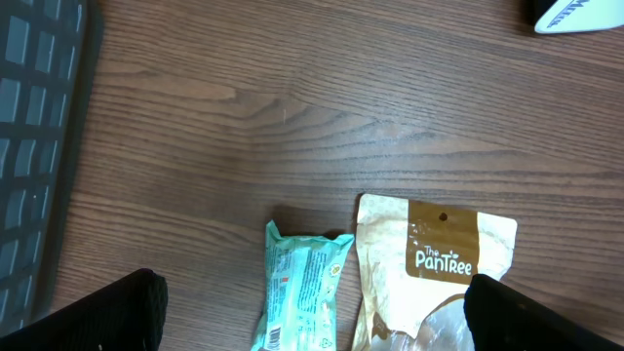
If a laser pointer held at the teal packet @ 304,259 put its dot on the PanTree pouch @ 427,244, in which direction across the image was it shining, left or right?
Right
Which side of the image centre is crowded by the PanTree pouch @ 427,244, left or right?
Right
